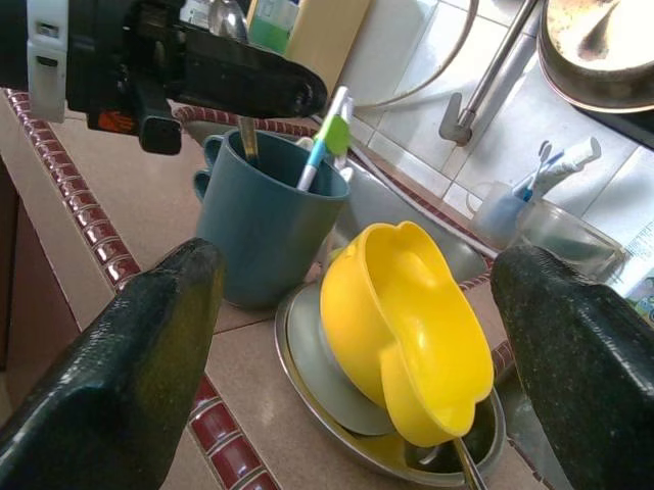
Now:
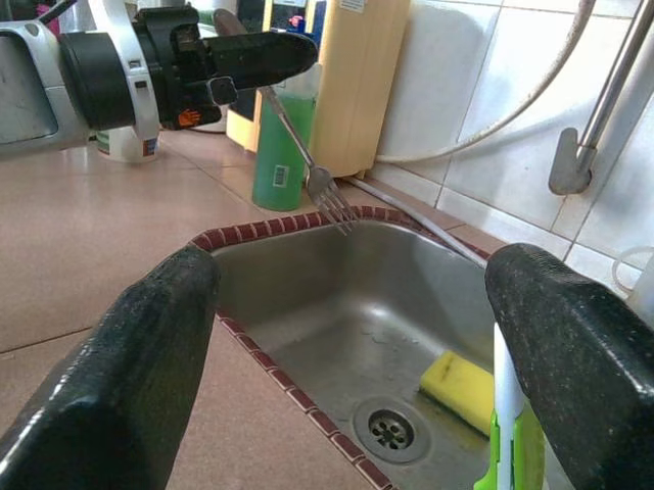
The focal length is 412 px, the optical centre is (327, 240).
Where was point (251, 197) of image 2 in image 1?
hidden
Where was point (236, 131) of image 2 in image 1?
hidden
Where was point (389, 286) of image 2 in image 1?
hidden
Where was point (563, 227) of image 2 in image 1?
[449, 170]
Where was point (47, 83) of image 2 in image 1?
out of view
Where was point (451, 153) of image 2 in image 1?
[384, 104]
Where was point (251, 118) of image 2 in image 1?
hidden
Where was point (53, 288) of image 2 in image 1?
hidden
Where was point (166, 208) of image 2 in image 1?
hidden
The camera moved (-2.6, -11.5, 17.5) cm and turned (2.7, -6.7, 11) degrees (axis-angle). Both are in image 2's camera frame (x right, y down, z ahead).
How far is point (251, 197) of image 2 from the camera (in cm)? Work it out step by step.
In image 1: hidden, so can't triangulate
Depth by eye ≈ 51.7 cm
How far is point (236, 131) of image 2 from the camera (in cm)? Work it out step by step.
In image 1: hidden, so can't triangulate
Depth by eye ≈ 66.2 cm
